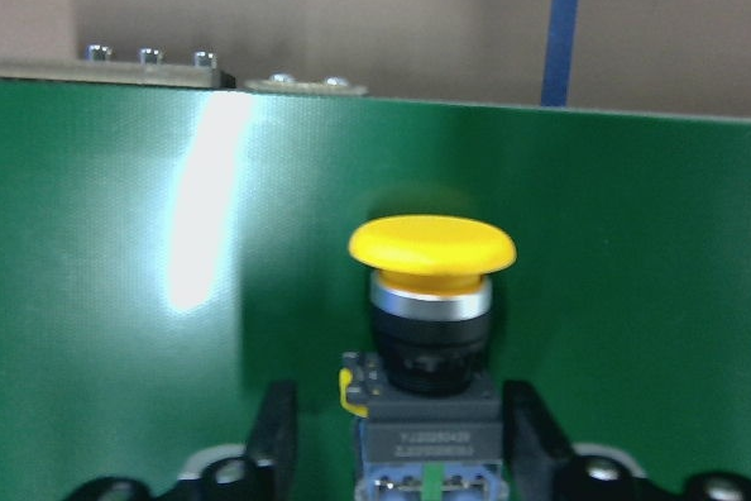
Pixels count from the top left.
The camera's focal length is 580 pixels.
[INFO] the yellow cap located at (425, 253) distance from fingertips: 5.2 cm
